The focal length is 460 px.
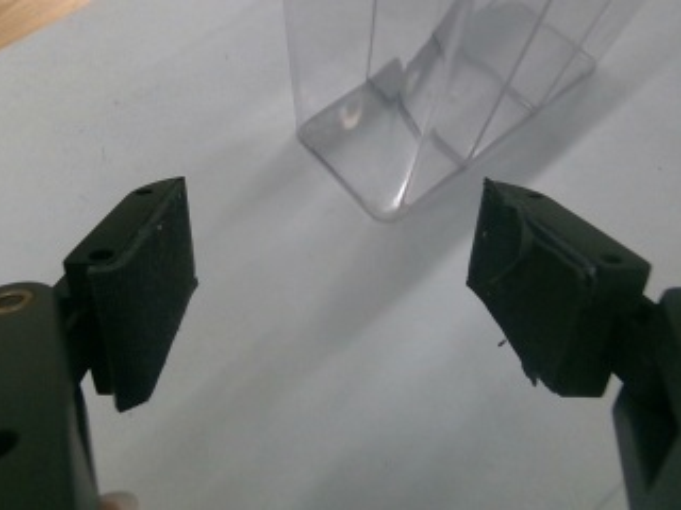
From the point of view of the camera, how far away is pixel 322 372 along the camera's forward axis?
0.509 feet

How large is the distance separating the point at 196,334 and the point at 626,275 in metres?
0.128

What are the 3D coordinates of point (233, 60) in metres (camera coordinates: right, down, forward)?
(-0.050, -0.091, 0.211)

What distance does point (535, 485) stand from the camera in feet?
0.474

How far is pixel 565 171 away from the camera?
18.6cm

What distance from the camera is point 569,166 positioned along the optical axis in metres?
0.187

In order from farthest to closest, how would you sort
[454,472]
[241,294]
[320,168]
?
1. [320,168]
2. [241,294]
3. [454,472]

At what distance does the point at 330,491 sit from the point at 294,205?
10.1 centimetres

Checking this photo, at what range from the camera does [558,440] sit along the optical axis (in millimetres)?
150

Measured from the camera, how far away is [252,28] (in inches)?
8.65

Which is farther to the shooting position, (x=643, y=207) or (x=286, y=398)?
(x=643, y=207)

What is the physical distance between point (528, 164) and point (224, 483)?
0.524 ft

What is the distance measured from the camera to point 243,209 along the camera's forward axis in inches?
7.04

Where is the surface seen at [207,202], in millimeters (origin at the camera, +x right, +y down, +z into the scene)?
(-53, -21, 179)

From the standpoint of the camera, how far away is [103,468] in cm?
14.0

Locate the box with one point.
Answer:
[447,96]

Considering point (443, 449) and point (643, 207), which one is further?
point (643, 207)

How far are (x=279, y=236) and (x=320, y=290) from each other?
1.03 inches
